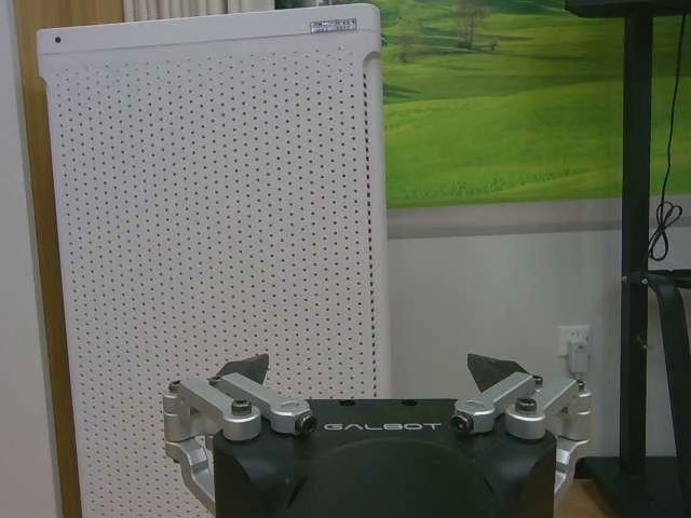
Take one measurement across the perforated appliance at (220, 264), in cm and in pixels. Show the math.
Actual size ≈ 55.3 cm
Edge pixels: (63, 278), (387, 251)
Apparent size = √((387 − 63)² + (278 − 251)²) = 325 px
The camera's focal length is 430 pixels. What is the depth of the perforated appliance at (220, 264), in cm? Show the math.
Depth = focal length × actual size ÷ apparent size = 430 × 55.3 ÷ 325 = 73.2 cm
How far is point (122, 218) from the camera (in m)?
0.70
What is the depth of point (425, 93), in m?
1.16
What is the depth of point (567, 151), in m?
1.13
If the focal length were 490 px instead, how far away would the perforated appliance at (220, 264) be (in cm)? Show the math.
Depth = focal length × actual size ÷ apparent size = 490 × 55.3 ÷ 325 = 83.4 cm
